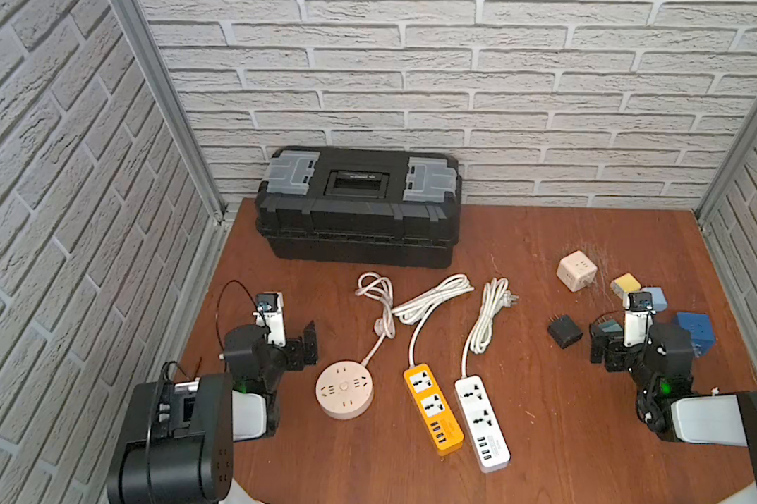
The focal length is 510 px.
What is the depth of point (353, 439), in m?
0.884
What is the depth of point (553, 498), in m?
0.829
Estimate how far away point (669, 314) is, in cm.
104.1
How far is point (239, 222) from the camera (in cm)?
121.9
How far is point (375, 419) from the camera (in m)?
0.908
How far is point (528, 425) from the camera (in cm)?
91.0
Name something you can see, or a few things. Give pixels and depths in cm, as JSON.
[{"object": "black plastic toolbox", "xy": [353, 207], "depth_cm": 100.0}]
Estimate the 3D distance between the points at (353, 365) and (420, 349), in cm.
13.4
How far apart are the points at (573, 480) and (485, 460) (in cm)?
15.5
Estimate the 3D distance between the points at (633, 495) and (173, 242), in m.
1.006
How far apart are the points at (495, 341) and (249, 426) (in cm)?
48.1
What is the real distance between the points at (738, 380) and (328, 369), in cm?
76.9
